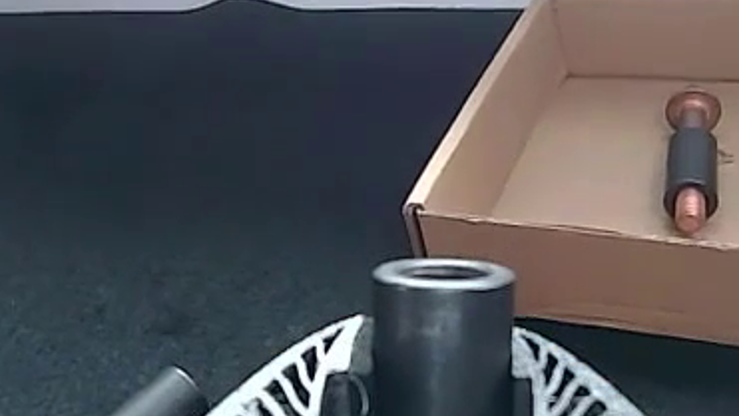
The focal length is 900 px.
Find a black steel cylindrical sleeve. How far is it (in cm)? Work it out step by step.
Position in the image: (443, 309)
Edge pixels: (375, 407), (511, 408)
Span in the image = sqrt((511 - 375)**2 + (408 - 407)**2) = 136 px
Physical span ~ 1.8 cm
Distance from the camera = focal length * physical span / span in the image = 900 * 1.8 / 136 = 11.9 cm
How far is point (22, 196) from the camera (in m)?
0.434
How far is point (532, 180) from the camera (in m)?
0.354
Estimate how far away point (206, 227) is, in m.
0.381
